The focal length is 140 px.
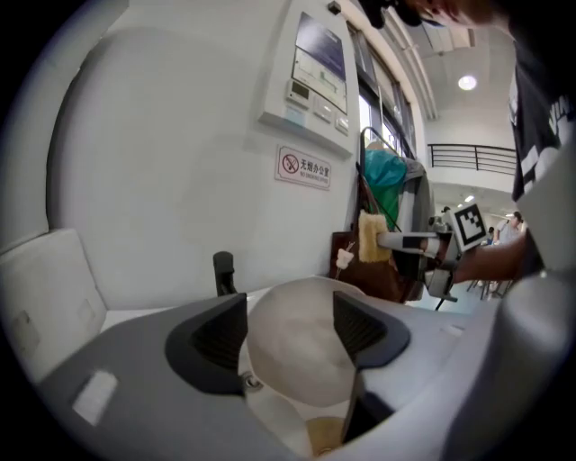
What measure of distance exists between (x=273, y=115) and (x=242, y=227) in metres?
0.33

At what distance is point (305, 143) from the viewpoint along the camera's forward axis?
0.44 metres

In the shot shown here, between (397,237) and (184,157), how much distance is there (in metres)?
0.47

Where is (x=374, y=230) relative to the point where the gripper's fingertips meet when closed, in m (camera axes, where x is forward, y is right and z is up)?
(0.105, 0.139, 0.053)

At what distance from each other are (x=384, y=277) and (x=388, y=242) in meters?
0.33

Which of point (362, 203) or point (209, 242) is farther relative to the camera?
point (362, 203)

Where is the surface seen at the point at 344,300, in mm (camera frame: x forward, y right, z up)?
(74, 33, -43)

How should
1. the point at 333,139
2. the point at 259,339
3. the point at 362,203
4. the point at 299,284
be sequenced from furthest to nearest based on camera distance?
the point at 362,203
the point at 333,139
the point at 299,284
the point at 259,339

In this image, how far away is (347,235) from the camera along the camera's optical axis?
57.4cm

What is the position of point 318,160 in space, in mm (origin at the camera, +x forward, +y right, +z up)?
(484, 106, 265)

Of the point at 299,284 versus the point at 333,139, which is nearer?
the point at 299,284

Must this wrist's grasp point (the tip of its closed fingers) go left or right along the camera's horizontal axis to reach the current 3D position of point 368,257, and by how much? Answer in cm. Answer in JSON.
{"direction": "right", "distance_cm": 12.8}

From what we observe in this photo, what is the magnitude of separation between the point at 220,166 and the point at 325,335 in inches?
20.10

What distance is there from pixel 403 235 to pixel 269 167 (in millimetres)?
377

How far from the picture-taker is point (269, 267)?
452 millimetres

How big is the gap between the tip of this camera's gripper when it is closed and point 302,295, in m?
0.28

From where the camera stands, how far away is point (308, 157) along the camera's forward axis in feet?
1.50

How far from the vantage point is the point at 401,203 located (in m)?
0.56

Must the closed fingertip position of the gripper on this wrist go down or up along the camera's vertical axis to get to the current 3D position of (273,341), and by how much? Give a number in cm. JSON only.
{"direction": "down", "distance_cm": 20.5}

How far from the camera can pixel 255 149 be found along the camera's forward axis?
35.2cm

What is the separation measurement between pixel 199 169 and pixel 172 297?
35.2 cm

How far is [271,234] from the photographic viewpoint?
0.44 metres

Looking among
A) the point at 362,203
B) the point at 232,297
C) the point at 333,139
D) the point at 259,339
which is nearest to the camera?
the point at 232,297

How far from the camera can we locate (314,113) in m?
0.38

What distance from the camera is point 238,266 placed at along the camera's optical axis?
0.39 meters

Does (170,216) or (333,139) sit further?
(333,139)

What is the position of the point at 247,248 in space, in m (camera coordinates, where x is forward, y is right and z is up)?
(0.399, -0.128, -0.058)
